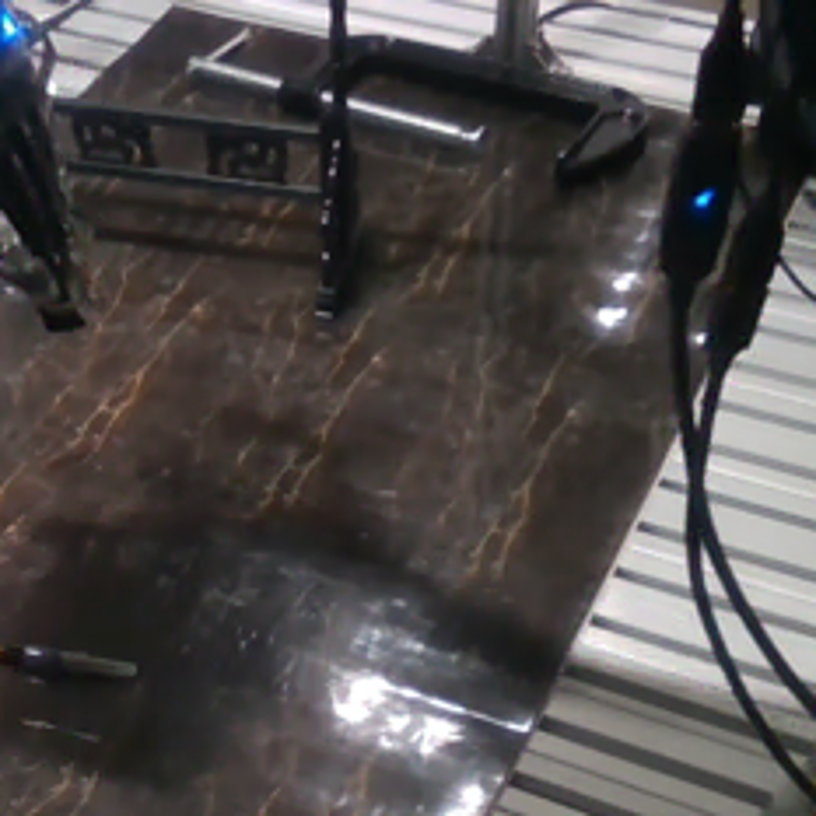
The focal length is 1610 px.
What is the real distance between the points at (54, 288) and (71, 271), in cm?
2.3
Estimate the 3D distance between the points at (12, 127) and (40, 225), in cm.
4.7
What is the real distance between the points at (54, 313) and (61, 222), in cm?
4.5
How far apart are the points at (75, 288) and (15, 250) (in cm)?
8.1
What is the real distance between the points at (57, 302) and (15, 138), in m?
0.083
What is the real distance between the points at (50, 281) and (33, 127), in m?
0.075
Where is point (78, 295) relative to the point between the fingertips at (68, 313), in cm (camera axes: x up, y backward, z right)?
0.9, 0.2, 0.6
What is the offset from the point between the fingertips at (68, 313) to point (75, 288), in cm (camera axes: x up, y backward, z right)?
1.2, 0.5, 0.4
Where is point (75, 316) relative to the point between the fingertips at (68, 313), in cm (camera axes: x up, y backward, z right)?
-0.4, 1.4, 0.5
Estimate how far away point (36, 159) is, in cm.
77.9
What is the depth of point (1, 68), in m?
0.715
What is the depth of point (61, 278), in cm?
80.9
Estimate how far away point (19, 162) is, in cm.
75.4
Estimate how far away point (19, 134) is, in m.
0.770
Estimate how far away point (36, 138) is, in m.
0.776
